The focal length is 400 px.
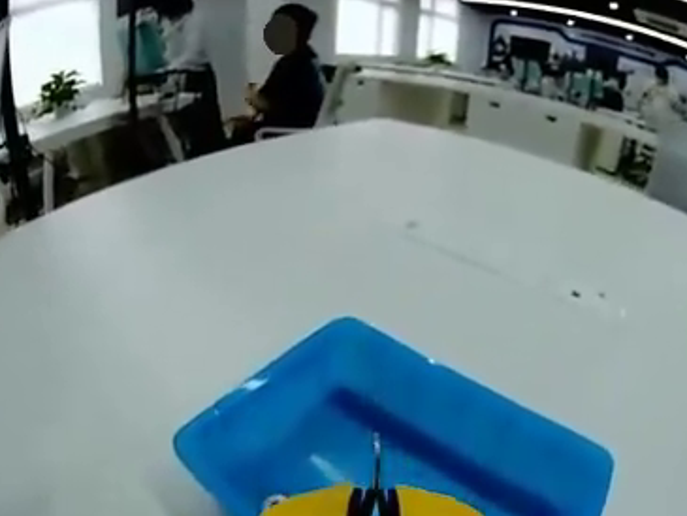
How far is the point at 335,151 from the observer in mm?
745

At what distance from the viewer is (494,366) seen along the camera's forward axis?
26.4 cm

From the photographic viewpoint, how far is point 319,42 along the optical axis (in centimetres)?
363.0

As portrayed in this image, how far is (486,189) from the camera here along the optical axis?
591 millimetres

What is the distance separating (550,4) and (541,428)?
6.134 m

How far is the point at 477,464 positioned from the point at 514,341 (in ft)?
0.422

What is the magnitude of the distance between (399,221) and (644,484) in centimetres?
37.8

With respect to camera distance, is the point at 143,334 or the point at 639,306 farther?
the point at 639,306

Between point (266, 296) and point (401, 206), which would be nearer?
point (266, 296)

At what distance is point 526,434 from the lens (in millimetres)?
163

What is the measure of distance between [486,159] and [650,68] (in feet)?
17.306

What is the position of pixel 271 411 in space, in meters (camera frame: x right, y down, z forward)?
(-0.039, 0.080, 0.196)

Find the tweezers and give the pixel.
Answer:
(377, 467)

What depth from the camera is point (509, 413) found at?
0.552ft

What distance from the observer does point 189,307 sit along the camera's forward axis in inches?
12.52

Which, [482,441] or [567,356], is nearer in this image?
[482,441]

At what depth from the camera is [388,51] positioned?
17.006 feet

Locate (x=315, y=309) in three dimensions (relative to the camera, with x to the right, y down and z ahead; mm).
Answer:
(-23, 42, 320)
